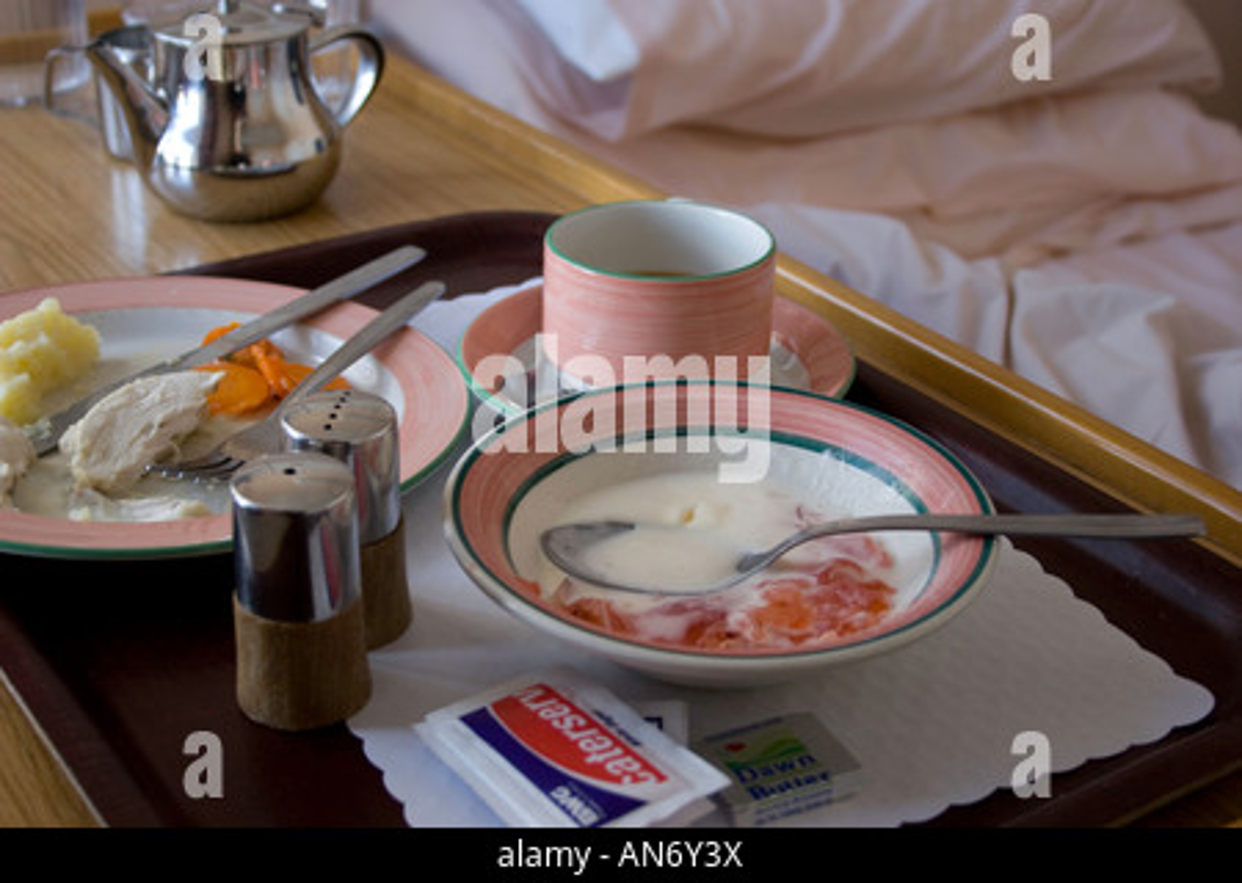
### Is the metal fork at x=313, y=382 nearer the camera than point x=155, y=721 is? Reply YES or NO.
NO

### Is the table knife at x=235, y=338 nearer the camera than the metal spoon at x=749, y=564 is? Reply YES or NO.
NO

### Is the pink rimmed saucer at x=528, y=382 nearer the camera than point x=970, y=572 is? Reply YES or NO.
NO

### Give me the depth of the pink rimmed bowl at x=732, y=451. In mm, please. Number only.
702

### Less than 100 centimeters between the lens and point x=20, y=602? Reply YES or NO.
YES

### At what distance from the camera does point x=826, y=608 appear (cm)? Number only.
64.1

